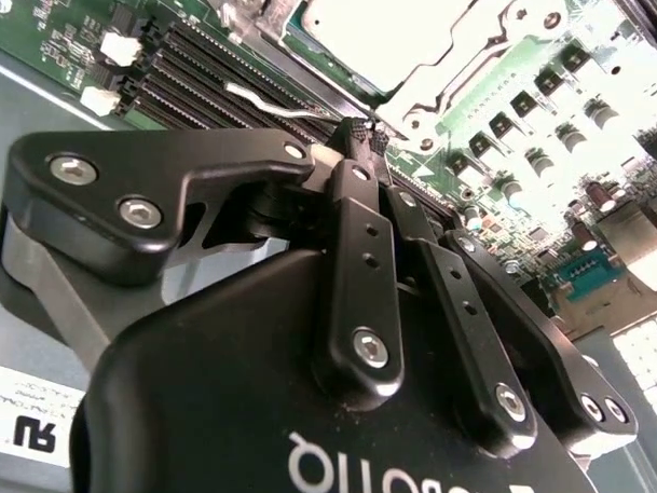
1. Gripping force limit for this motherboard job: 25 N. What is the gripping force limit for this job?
25 N
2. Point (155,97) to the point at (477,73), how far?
approximately 11.3cm
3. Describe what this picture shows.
A black multi-fingered robot hand reaches over a green circuit board with long dark memory slots, a shiny metal bracket and many small components.
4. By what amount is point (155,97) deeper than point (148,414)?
approximately 9.8cm
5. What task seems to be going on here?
The robot hand seems to be working on parts of a computer motherboard.
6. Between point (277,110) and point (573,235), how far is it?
approximately 14.6cm
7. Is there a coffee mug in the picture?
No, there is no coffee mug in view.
